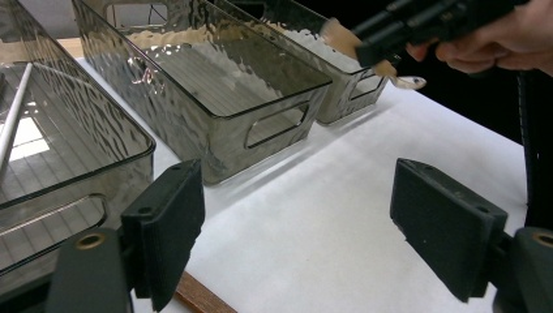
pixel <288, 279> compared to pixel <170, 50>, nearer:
pixel <288, 279>
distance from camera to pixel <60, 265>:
0.05 m
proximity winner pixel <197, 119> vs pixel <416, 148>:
pixel <197, 119>
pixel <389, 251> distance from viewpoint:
0.25 m
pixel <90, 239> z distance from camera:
0.06 m
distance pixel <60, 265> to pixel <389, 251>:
0.25 m
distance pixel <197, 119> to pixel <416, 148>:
0.31 m
